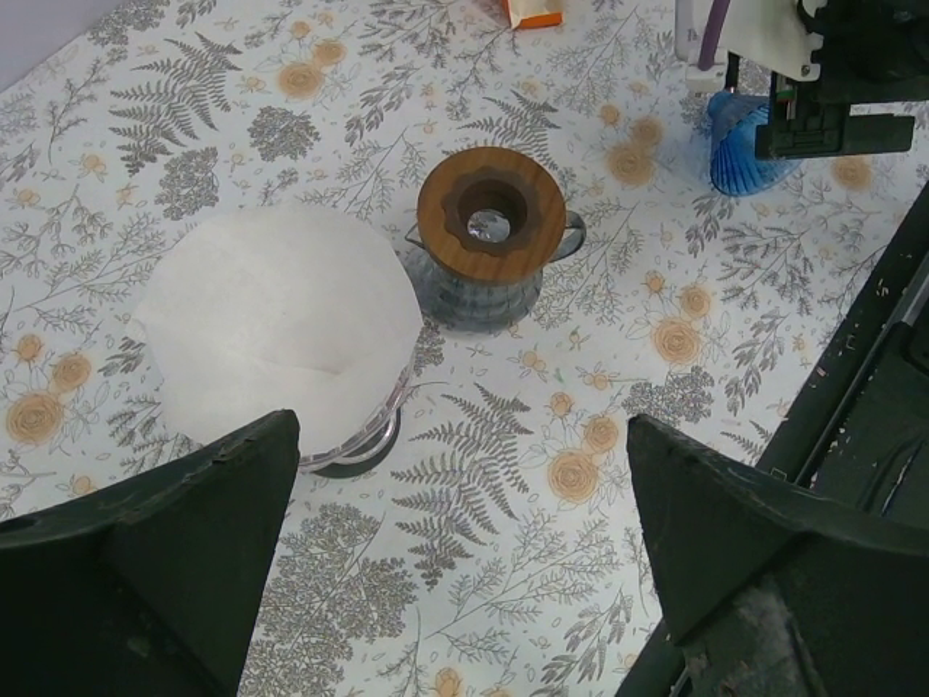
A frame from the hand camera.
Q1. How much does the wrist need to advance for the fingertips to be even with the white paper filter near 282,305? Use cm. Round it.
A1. The white paper filter near 282,305 is 9 cm ahead.

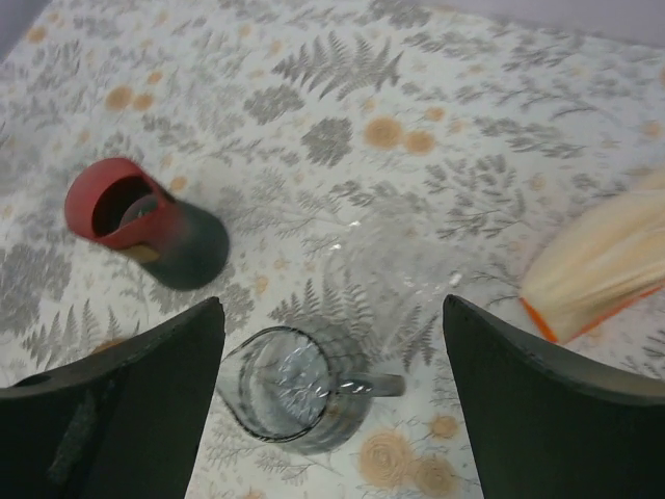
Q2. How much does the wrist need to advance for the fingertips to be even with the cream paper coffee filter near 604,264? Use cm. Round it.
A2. The cream paper coffee filter near 604,264 is 9 cm ahead.

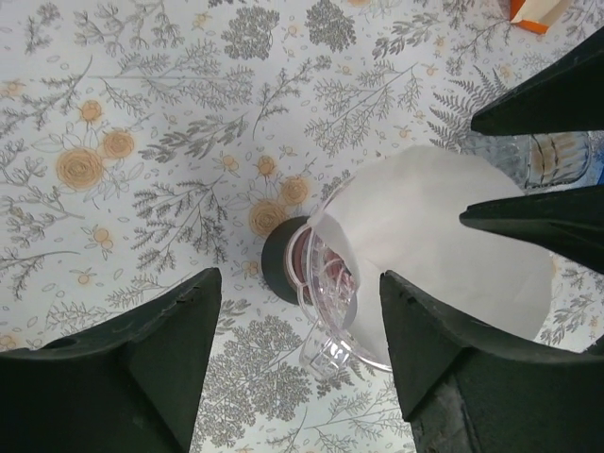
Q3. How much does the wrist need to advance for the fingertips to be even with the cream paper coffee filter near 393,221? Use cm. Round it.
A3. The cream paper coffee filter near 393,221 is 3 cm ahead.

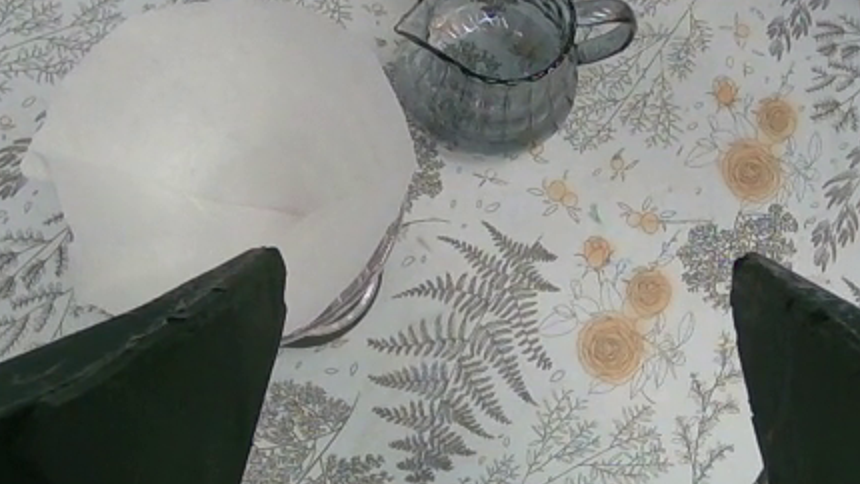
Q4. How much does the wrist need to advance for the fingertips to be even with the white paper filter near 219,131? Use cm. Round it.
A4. The white paper filter near 219,131 is 9 cm ahead.

